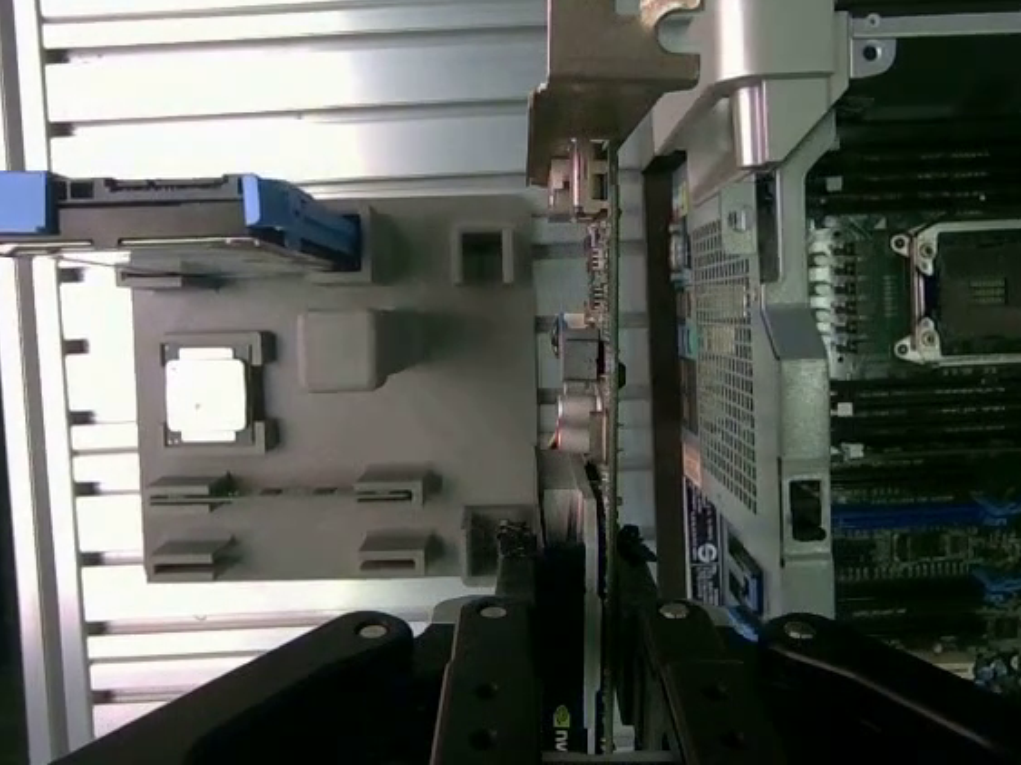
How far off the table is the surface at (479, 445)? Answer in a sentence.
It's 0.0 cm up.
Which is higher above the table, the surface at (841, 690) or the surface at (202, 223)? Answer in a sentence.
It's the surface at (841, 690).
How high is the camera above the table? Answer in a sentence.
The camera is at 38.8 cm.
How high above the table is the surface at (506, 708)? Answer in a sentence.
It's 30.9 cm up.
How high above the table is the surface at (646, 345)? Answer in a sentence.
It's 0.0 cm up.
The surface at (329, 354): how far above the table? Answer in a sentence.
Its height is 14.3 cm.
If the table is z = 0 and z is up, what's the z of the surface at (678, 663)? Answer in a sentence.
Its height is 29.8 cm.
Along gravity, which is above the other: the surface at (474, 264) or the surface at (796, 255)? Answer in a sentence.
The surface at (796, 255) is higher.
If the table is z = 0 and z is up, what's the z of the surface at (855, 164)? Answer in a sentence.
It's 1.8 cm up.
